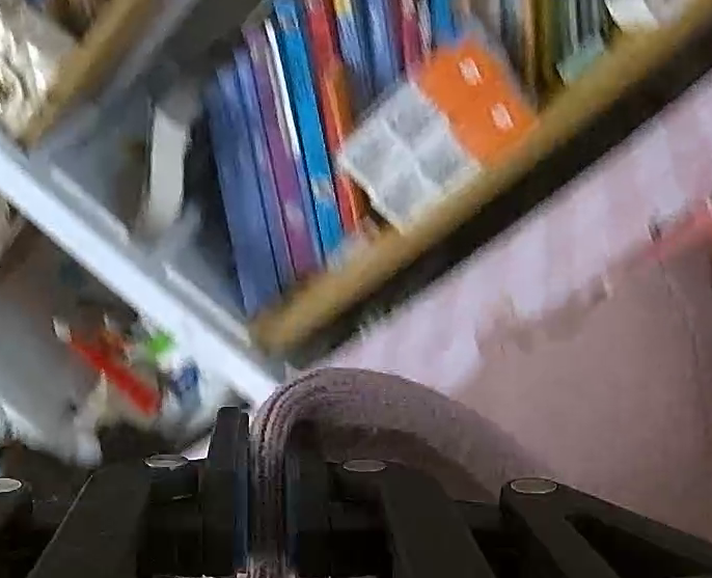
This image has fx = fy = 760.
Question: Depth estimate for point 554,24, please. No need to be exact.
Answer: Around 21 in

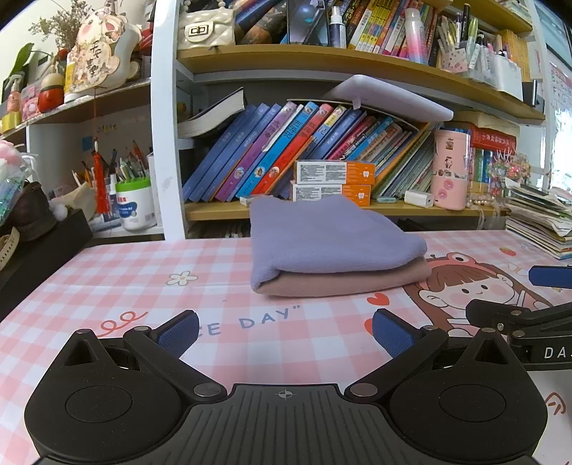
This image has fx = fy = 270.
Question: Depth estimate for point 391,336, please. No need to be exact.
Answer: Around 5 in

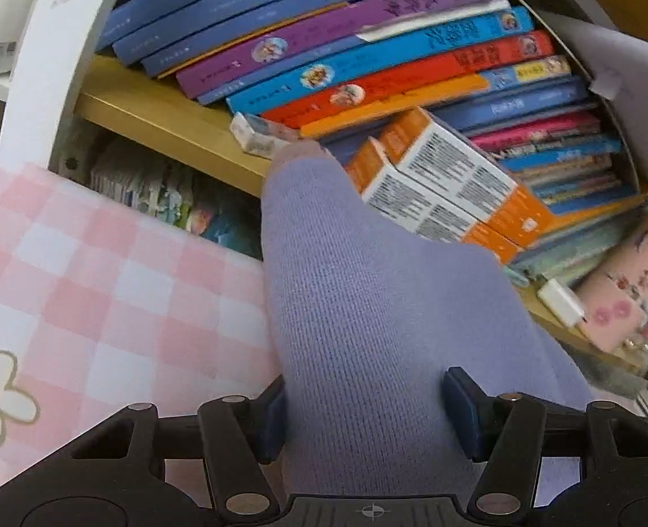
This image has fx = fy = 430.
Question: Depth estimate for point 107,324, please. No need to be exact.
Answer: Around 6 in

